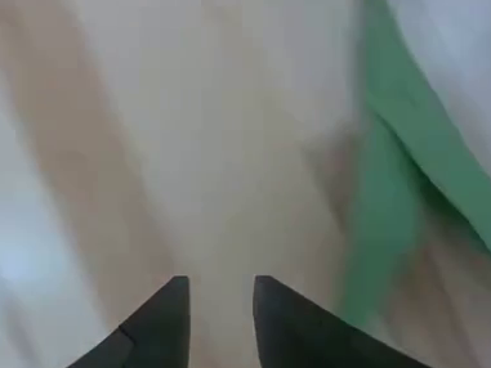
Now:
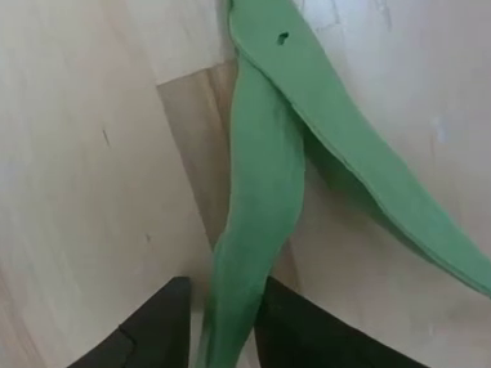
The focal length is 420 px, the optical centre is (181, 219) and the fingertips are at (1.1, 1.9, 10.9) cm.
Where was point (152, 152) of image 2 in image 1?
[297, 199]
